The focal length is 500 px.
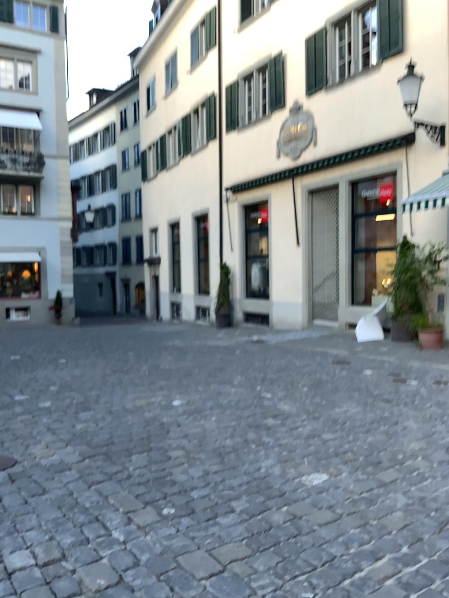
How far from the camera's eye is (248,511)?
2.74 metres

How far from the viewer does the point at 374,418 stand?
4461 millimetres

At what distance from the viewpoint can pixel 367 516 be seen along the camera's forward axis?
271 centimetres

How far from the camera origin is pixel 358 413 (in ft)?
15.1

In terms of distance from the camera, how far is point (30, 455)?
357 centimetres

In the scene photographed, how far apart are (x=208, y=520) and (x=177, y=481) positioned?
1.79 feet

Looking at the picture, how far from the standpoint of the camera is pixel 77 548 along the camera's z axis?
2.36 meters

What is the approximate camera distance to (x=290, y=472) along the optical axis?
10.8ft

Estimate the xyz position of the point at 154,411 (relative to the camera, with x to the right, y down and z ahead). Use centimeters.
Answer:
(-65, 111, 472)

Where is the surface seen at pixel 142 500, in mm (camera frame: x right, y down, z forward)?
(-462, 1186, 2877)

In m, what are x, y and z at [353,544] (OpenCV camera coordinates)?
(0.63, 1.22, 2.43)

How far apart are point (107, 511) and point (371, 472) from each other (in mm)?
1699

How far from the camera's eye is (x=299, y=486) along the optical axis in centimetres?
308

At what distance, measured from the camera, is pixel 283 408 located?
478 centimetres
